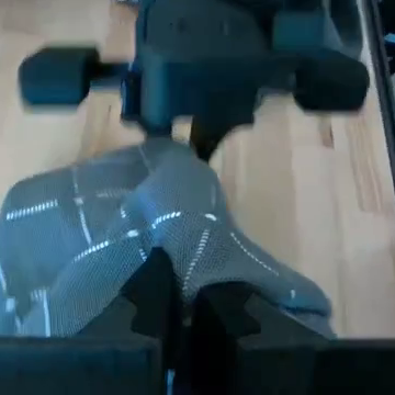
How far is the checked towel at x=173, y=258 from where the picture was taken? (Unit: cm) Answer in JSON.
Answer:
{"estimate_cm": 9.3}
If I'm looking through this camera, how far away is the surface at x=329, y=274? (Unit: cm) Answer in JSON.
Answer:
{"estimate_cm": 32.6}
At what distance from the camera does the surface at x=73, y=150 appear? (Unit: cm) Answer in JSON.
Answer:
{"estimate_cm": 28.6}
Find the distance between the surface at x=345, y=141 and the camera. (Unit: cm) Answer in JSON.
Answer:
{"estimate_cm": 37.9}
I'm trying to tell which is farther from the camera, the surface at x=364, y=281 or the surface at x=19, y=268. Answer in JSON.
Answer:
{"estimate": "surface at x=364, y=281"}
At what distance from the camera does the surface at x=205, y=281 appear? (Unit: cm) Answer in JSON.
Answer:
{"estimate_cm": 8.1}
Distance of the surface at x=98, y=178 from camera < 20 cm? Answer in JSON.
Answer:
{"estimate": true}
